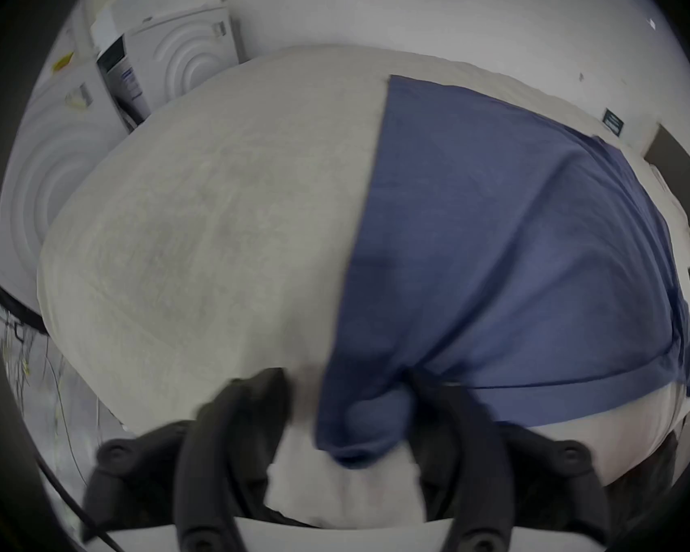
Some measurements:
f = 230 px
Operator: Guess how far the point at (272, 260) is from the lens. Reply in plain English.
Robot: Close to 5.5 inches.
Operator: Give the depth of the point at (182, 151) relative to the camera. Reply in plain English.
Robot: It's about 8.7 inches away.
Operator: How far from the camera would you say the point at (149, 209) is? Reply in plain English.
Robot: The point at (149, 209) sits about 6.9 inches away.
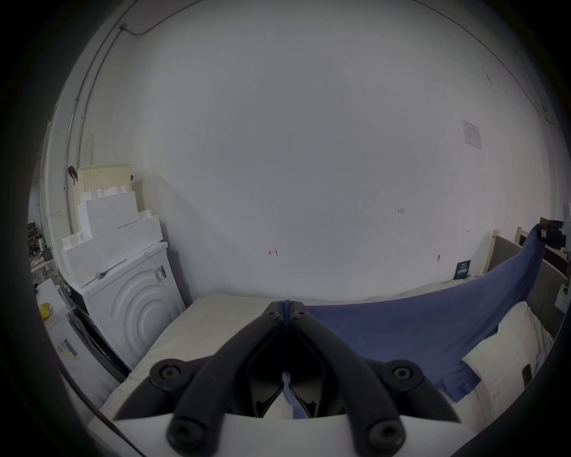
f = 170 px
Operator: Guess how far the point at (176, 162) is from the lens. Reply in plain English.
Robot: Close to 30.7 inches.
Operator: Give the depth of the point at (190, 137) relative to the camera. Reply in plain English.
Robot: It's about 28.9 inches away.
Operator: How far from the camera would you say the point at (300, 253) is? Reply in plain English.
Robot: The point at (300, 253) sits about 32.4 inches away.
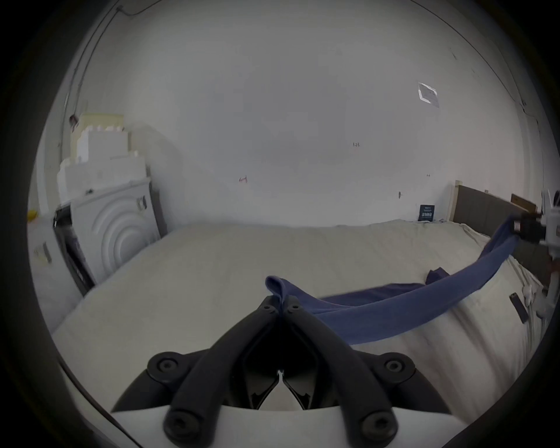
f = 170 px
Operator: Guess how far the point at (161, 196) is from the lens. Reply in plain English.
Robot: Close to 37.2 inches.
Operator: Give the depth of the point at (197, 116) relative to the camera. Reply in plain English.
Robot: It's about 30.1 inches away.
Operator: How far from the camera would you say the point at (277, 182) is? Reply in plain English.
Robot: The point at (277, 182) sits about 35.5 inches away.
